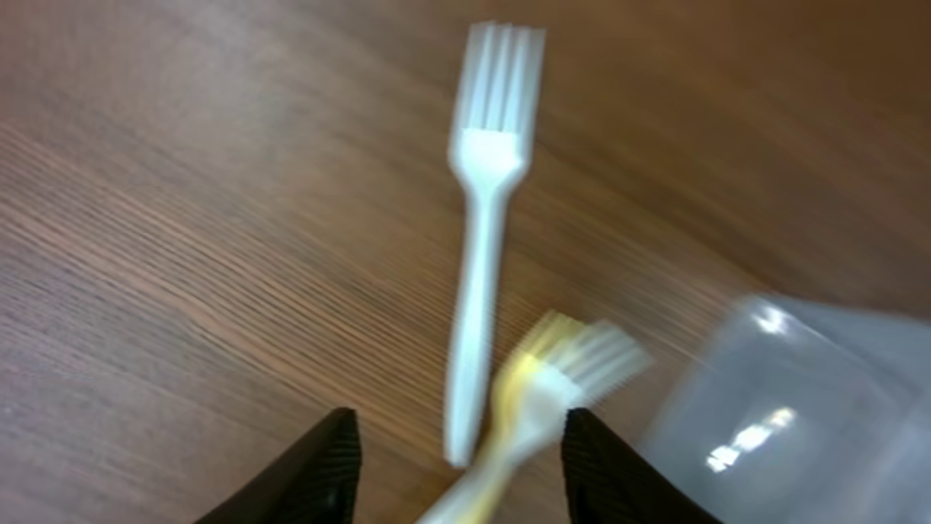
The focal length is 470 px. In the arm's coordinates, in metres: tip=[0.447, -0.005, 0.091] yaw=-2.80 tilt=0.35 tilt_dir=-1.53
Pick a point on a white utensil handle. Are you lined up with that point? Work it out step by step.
White utensil handle: pixel (473, 320)
Going straight down, the gripper lands at: (435, 313)
Gap right in the image ≈ 0.016 m
Gap up in the image ≈ -0.003 m
Image right, in the arm's axes = (cos(yaw), sin(yaw)) = (cos(-2.80), sin(-2.80)) = (-0.942, -0.335)
Image up, in the arm's axes = (-sin(yaw), cos(yaw)) = (0.335, -0.942)
Move = gap right × image right + gap up × image up = 0.016 × (-0.942, -0.335) + (-0.003) × (0.335, -0.942) = (-0.016, -0.003) m
Target = tip + move = (0.447, -0.005) + (-0.016, -0.003) = (0.431, -0.008) m
Length of the move = √((-0.016)² + (-0.003)²) = 0.016 m
Lined up (within 0.02 m)? 0.016 < 0.02, so yes
